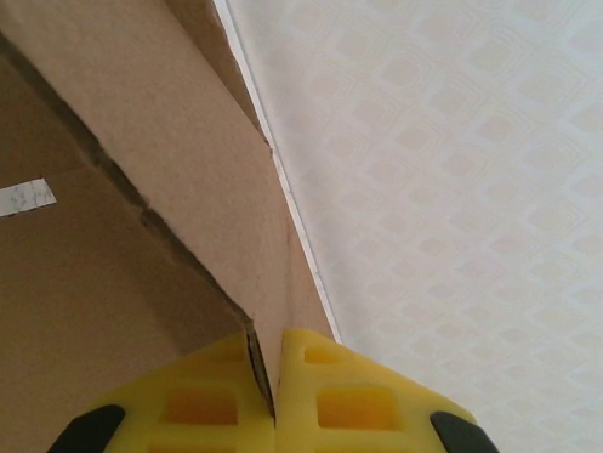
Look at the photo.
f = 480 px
- Is the camera closer to the point at (396,244) than to the point at (517,92)?
A. No
B. Yes
- A
- Which of the point at (148,409) and the point at (415,50) is at the front, depth-wise?
A. the point at (415,50)
B. the point at (148,409)
- B
- what is distance of the point at (598,101) to the camera
A. 18cm
B. 38cm
- B
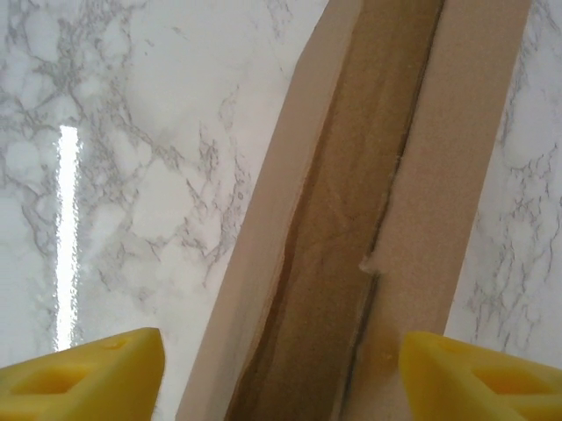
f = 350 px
- Is the camera closer to the box at (351,219) than to the point at (66,397)?
A. No
B. Yes
- A
- Which of the point at (481,69) and the point at (490,311) is at the front, depth-wise?
A. the point at (490,311)
B. the point at (481,69)
- B
- what is distance of the point at (19,13) to the camera
A. 50cm
B. 25cm
- B
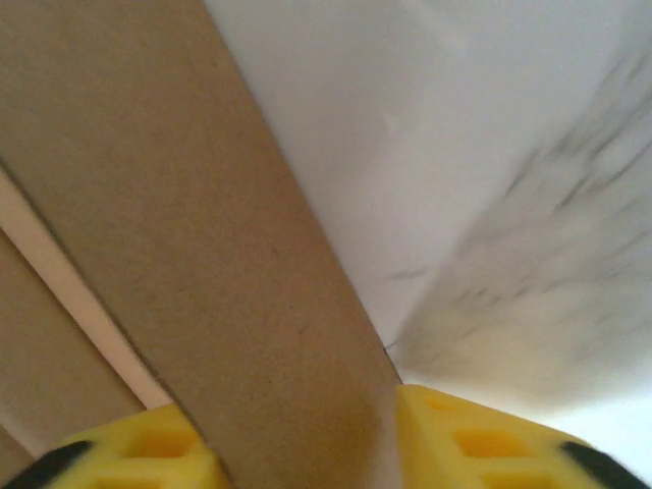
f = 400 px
- Is the camera closer to the brown cardboard panel at (204,204) than to the point at (384,352)?
A. No
B. Yes
- B
- what is distance of the point at (205,26) to the camera
A. 3cm
B. 1cm
C. 2cm
D. 7cm
- D
